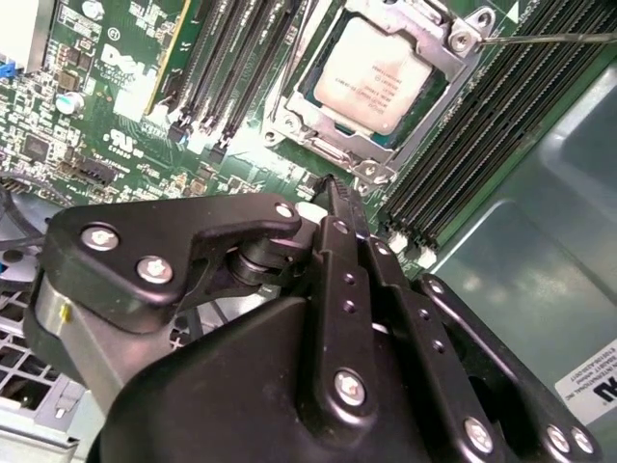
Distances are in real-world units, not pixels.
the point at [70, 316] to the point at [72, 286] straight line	0.3 inches.
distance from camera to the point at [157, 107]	6.7 inches.
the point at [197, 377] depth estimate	2.4 inches.
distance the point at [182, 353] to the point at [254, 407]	0.6 inches.
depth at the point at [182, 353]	2.6 inches.
